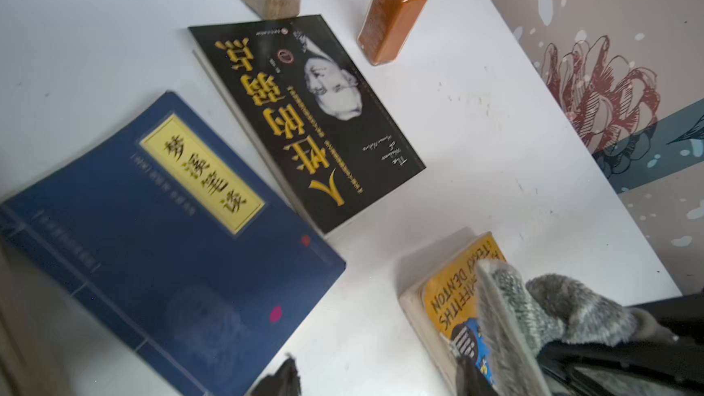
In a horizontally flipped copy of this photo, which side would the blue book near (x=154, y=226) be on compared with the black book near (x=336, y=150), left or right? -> right
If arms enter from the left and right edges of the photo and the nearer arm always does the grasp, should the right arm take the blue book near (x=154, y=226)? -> no
